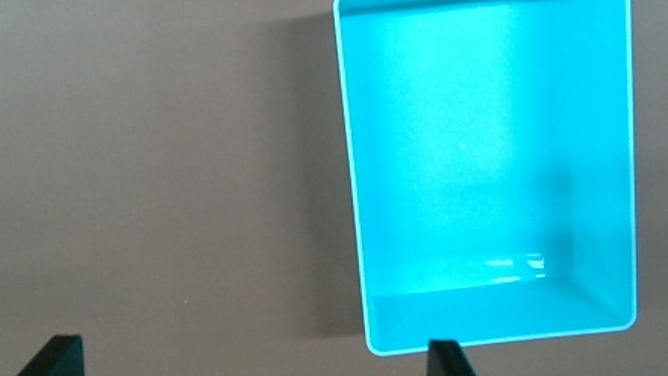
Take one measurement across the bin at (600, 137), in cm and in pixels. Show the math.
Physical size ≈ 25.6 cm
Edge pixels: (350, 172), (633, 144)
Size in pixels = sqrt((633 - 350)^2 + (172 - 144)^2) = 284 px
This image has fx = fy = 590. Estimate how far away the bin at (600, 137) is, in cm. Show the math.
Distance = focal length * physical size / size in pixels = 590 * 25.6 / 284 = 53.2 cm
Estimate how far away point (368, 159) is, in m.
0.596
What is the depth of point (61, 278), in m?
0.614
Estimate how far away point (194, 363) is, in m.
0.628
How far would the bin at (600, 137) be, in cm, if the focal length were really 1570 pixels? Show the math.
Distance = focal length * physical size / size in pixels = 1570 * 25.6 / 284 = 141.5 cm
